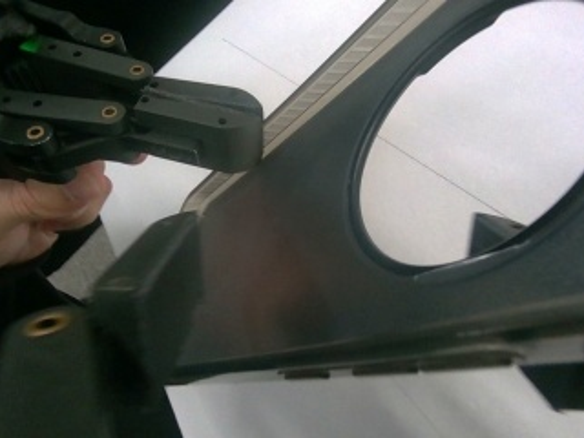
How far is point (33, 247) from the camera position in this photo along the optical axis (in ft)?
0.659

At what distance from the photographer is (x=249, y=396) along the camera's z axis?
21.1cm

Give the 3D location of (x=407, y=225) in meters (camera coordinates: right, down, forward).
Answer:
(0.062, 0.003, 0.212)

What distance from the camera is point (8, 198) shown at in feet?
0.483

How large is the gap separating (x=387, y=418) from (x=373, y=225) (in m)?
0.098

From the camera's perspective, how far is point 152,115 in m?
0.125

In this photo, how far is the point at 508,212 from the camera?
0.189 meters

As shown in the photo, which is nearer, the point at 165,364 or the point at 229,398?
the point at 165,364

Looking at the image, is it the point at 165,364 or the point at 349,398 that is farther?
the point at 349,398

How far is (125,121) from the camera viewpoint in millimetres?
125

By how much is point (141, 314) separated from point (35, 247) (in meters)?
0.173

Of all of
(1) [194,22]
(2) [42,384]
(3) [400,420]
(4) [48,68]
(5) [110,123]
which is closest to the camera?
(2) [42,384]

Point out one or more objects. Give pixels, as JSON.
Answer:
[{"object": "case", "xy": [276, 254]}]

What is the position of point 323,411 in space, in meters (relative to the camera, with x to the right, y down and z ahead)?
(0.015, 0.092, 0.189)

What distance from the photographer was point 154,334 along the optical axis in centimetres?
6.9

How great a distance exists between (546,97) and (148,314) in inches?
8.89

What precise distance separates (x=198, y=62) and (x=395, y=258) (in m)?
0.313

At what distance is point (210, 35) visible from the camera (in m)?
0.427
